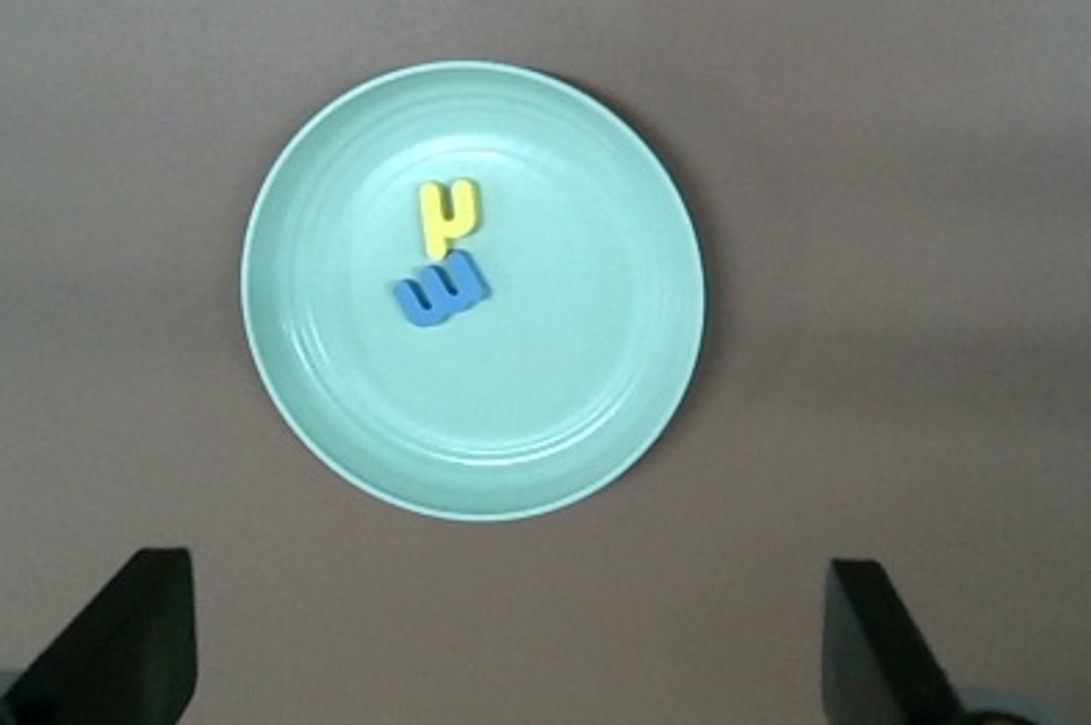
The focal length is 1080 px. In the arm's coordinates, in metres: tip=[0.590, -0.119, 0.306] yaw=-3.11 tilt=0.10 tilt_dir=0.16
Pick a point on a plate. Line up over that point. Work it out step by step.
Plate: at (494, 413)
Spot straight below the gripper: (628, 277)
Error right in the image ≈ -0.061 m
Error up in the image ≈ -0.062 m
Image right, in the arm's axes = (cos(yaw), sin(yaw)) = (cos(-3.11), sin(-3.11)) = (-1.000, -0.032)
Image up, in the arm's axes = (-sin(yaw), cos(yaw)) = (0.032, -1.000)
Move = error right × image right + error up × image up = -0.061 × (-1.000, -0.032) + (-0.062) × (0.032, -1.000) = (0.059, 0.064) m
Target = tip + move = (0.590, -0.119) + (0.059, 0.064) = (0.649, -0.055) m
Length of the move = √(0.059² + 0.064²) = 0.087 m
Lined up already (within 0.02 m)? 0.087 ≥ 0.02, so no
